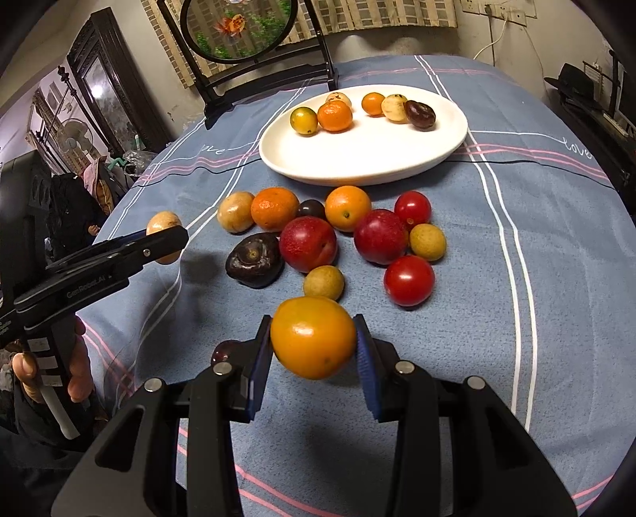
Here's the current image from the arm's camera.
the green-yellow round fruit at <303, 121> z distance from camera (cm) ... 28.9
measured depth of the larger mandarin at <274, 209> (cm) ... 20.4
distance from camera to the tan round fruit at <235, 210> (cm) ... 22.7
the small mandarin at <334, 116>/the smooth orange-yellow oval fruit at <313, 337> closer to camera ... smooth orange-yellow oval fruit
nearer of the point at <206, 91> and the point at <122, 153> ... point at <206, 91>
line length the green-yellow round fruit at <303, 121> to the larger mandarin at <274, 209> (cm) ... 16.7
